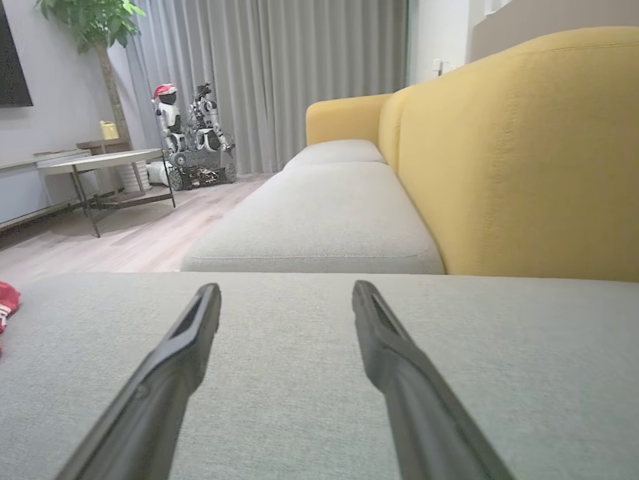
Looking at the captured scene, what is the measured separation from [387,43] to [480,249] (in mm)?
3406

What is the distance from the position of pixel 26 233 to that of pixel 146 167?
1432 mm

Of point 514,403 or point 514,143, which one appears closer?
point 514,403

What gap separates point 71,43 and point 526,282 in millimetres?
3876

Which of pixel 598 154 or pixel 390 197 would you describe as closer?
pixel 598 154

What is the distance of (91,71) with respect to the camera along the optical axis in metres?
3.01

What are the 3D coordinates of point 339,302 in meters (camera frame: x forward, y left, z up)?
(0.393, -0.024, -0.075)

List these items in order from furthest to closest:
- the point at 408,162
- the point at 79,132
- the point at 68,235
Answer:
the point at 79,132 > the point at 68,235 > the point at 408,162

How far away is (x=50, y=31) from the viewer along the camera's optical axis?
2.58 meters

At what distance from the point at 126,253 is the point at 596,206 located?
1829 mm

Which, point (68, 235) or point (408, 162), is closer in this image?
point (408, 162)

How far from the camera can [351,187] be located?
1.06m

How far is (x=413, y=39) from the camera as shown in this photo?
3026 mm

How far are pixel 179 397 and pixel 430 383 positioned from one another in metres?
0.06

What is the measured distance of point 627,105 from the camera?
1.524 ft

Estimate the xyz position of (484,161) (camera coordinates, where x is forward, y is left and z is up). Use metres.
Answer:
(0.546, -0.252, 0.120)

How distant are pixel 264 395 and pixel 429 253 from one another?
0.49m

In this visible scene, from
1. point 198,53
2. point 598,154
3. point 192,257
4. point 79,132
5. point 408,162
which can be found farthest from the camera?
point 198,53

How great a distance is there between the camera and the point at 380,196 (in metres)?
0.95

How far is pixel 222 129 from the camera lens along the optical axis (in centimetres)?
376.7

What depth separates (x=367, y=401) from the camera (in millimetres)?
251

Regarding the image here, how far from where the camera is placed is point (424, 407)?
6.6cm

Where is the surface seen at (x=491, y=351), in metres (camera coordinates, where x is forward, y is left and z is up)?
(0.305, -0.154, -0.100)
